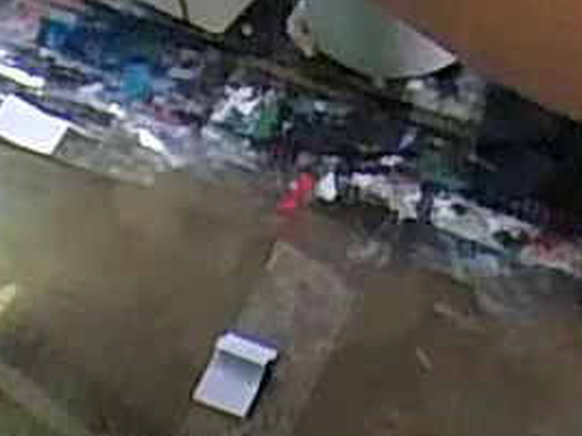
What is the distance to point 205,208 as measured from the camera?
2.158 ft

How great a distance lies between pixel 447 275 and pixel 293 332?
3.56 inches

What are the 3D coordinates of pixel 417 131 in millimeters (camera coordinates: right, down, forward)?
(71, -49, 693)

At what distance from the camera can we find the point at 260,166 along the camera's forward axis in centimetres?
67.7

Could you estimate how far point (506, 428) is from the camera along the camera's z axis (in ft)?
1.896

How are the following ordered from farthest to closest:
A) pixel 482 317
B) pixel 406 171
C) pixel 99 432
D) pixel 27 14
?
pixel 27 14
pixel 406 171
pixel 482 317
pixel 99 432

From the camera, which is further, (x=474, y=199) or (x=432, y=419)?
(x=474, y=199)

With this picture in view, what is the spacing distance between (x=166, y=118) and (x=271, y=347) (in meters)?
0.166

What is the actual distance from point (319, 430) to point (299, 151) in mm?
176

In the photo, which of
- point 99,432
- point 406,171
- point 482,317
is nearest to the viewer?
point 99,432

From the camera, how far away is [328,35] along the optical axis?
2.322ft

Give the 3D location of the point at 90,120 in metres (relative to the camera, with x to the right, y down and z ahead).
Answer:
(-0.115, -0.056, 0.701)

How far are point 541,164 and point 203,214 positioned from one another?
0.604ft

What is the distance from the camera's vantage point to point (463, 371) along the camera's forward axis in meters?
0.597

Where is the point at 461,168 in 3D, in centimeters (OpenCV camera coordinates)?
(9.3, -2.7, 67.8)

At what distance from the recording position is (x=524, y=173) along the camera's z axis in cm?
66.8

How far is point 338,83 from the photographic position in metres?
0.708

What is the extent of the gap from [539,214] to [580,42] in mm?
294

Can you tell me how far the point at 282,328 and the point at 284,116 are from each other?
0.475 ft

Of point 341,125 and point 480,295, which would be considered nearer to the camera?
point 480,295

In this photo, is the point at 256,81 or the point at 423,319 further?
the point at 256,81

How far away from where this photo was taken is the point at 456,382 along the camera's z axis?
595 mm

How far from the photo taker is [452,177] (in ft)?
2.217
